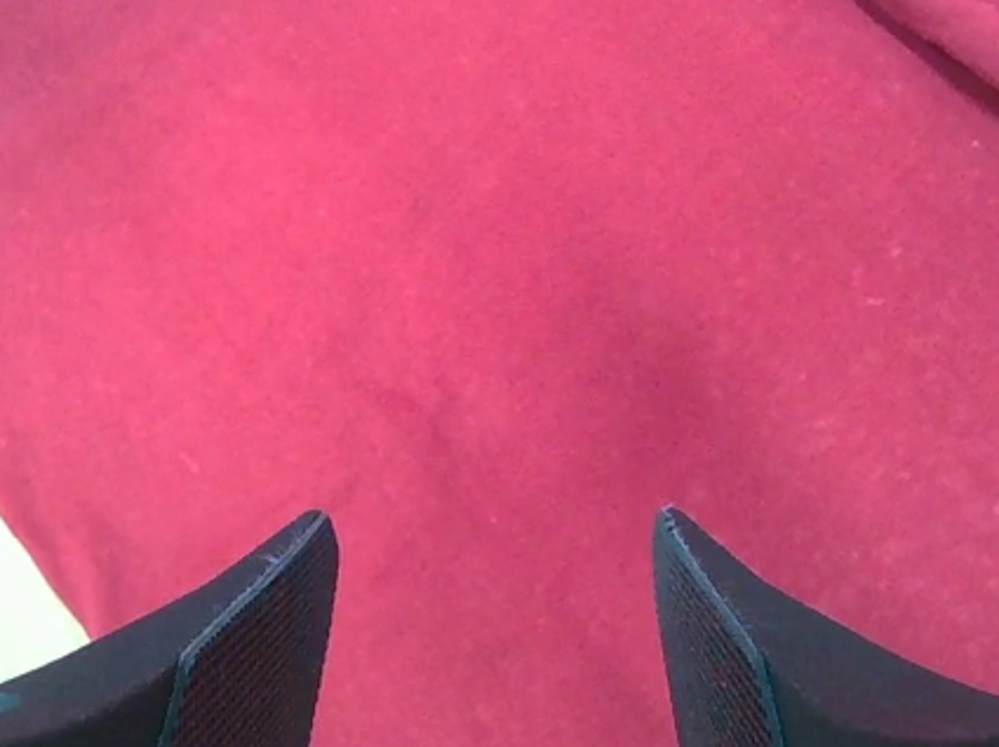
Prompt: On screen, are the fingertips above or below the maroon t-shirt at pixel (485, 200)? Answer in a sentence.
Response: The fingertips appear below the maroon t-shirt at pixel (485, 200) in the image.

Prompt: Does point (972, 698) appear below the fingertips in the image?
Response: Yes.

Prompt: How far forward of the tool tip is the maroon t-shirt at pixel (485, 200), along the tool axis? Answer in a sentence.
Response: For the fingertips to be even with the maroon t-shirt, the arm must advance 149 millimeters.

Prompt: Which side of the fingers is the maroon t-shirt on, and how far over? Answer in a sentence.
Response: The arm's lateral step to align the jaws with the maroon t-shirt is 5 millimeters to the left.

